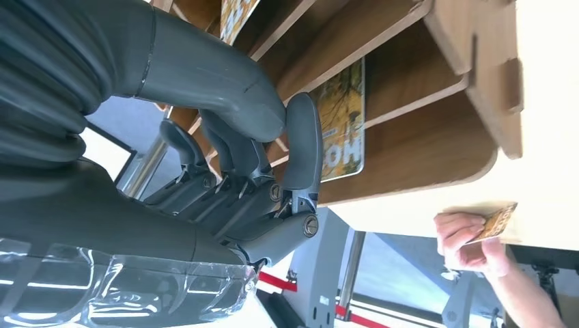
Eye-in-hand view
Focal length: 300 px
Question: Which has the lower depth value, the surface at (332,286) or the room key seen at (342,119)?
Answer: The room key seen at (342,119).

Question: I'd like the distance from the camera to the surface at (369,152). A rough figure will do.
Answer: 16 centimeters.

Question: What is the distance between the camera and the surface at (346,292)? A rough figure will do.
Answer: 188 centimeters.

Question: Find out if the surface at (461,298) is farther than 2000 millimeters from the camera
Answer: Yes.

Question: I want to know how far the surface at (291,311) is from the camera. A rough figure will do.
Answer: 126 centimeters.

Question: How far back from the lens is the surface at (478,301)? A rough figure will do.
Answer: 303 centimeters.

